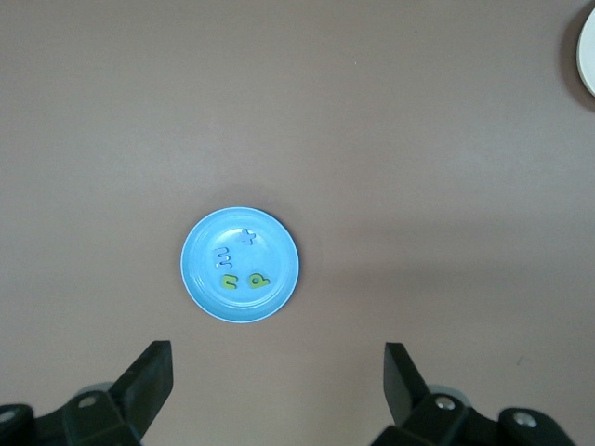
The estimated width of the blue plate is 20 centimetres.
